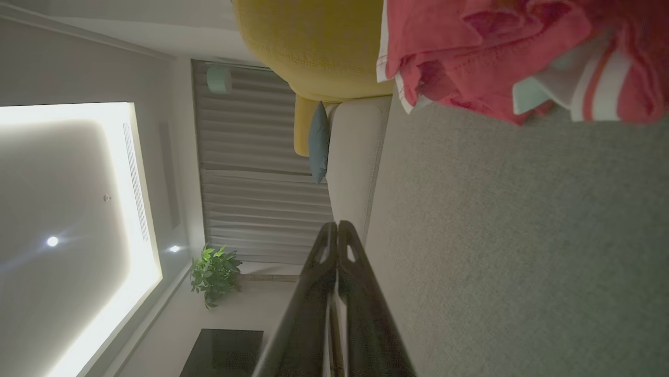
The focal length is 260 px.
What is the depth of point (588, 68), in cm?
9.5
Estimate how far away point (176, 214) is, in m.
3.858
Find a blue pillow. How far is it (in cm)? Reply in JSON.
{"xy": [319, 130], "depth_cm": 176.7}
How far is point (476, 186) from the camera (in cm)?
18.0
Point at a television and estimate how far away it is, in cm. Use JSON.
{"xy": [226, 348], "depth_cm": 278.0}
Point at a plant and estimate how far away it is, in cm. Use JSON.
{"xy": [215, 273], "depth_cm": 350.1}
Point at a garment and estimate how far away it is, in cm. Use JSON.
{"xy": [463, 46], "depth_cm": 10.4}
